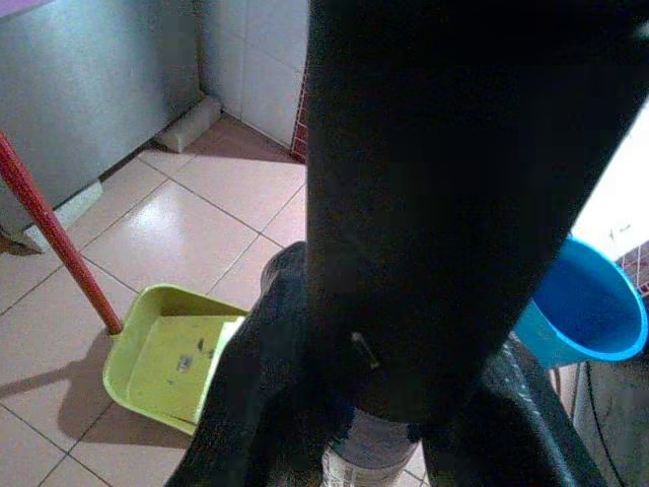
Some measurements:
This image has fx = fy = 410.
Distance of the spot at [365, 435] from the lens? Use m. 0.08 m
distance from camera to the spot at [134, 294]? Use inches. 35 in
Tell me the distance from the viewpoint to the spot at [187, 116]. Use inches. 44 in
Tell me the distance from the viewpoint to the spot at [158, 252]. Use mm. 955 mm
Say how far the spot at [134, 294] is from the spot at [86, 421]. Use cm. 25 cm
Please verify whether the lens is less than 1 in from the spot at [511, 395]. No
